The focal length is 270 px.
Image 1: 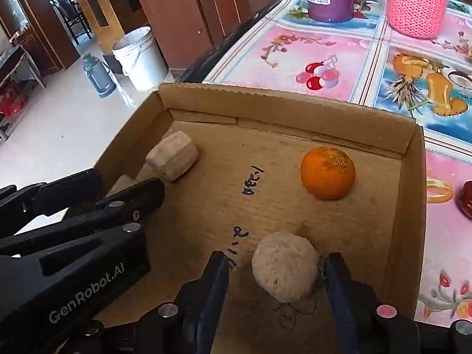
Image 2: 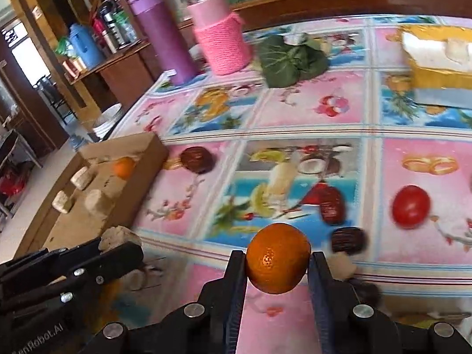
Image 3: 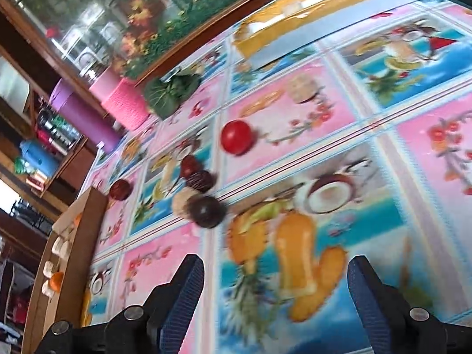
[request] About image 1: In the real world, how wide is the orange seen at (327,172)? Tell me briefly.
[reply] 3.3 cm wide.
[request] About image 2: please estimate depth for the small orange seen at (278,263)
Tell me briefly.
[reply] 10.8 cm, roughly.
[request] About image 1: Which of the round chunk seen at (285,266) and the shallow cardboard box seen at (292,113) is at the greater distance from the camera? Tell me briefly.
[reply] The shallow cardboard box, I'd say.
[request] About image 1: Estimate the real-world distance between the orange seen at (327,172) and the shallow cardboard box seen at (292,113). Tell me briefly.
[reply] About 5.3 cm, straight-line.
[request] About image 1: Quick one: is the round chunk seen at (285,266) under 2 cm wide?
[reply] No.
